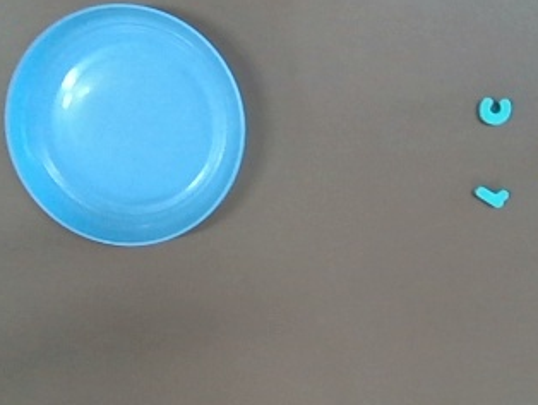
**Edge to edge, how wide is the blue plate @ (125, 124) in millimetres?**
roughly 198 millimetres

**Guess how far the blue plate @ (125, 124) is from the lens. [millimetres]**
roughly 561 millimetres

